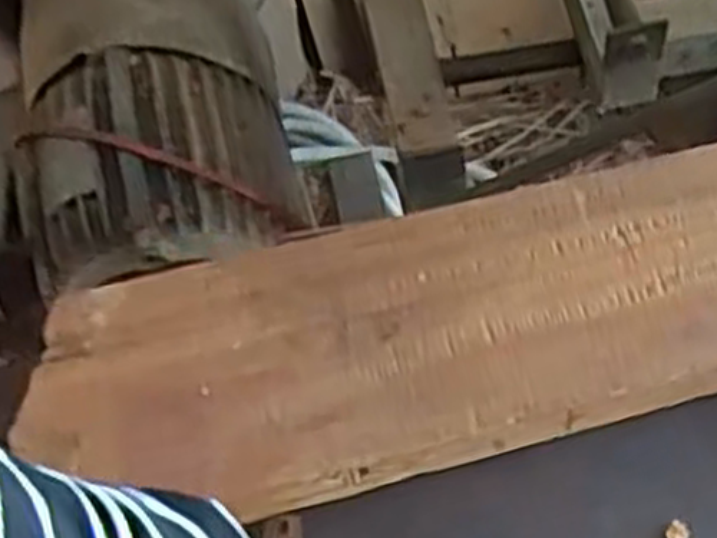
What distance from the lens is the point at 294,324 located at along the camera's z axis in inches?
24.07

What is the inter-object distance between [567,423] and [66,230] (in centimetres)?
53.4

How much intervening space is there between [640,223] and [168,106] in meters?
0.529

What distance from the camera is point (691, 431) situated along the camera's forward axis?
0.596m

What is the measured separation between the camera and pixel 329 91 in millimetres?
1754

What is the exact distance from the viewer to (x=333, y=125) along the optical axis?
171.0 centimetres

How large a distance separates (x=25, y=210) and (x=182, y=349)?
0.421m

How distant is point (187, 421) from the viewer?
59.0 cm

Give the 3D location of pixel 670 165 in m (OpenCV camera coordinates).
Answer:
(0.182, -0.062, 0.628)

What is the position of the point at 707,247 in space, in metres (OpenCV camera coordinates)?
(0.199, -0.014, 0.605)

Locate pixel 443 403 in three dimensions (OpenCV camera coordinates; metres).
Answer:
(0.045, 0.071, 0.573)

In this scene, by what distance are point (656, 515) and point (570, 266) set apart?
14.8 cm

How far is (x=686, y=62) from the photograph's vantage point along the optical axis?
95.0 centimetres

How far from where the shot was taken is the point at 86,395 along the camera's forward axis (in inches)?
23.80

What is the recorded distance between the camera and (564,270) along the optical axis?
0.609m

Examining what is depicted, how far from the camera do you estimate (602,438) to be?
601 mm
